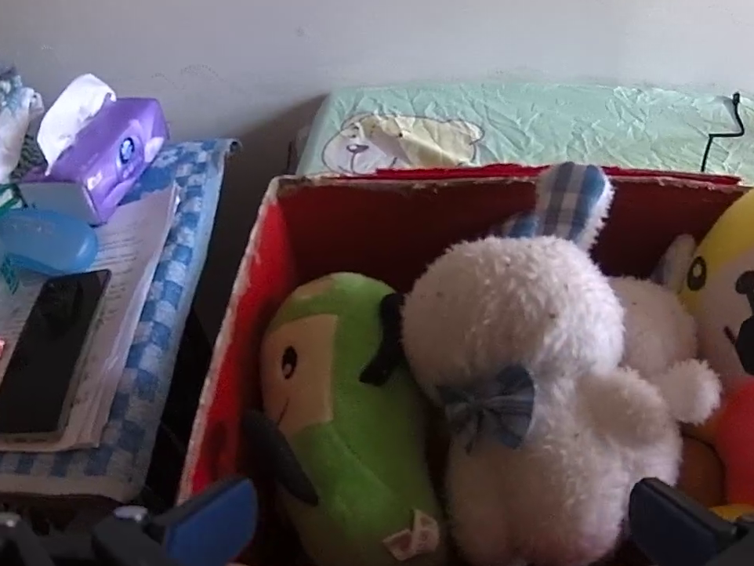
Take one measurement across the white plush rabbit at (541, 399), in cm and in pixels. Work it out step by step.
Actual size ≈ 6.5 cm
Edge pixels: (450, 424), (638, 374)
Apparent size = √((638 - 450)² + (424 - 374)²) = 195 px
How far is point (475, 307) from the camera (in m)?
0.18
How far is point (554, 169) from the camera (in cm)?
24.1
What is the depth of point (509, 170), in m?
0.27
